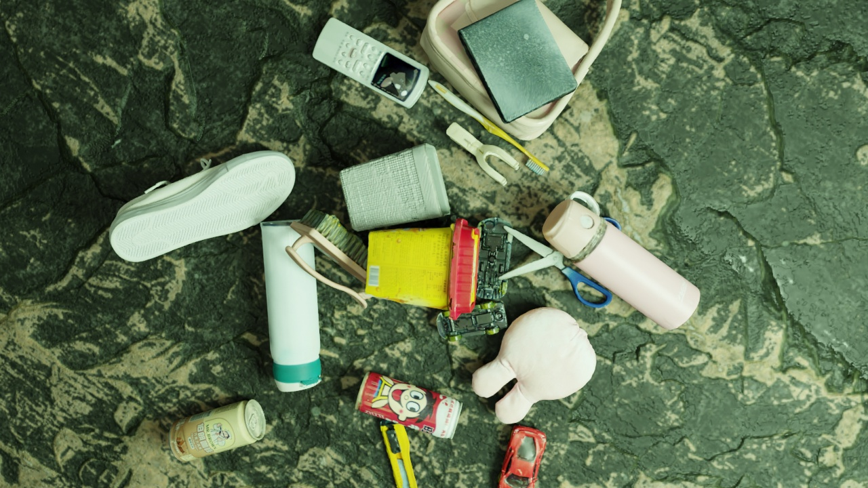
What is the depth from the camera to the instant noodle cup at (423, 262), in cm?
74.0
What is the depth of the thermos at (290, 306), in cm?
81.6
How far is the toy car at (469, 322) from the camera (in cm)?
80.8
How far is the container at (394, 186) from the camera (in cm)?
77.6
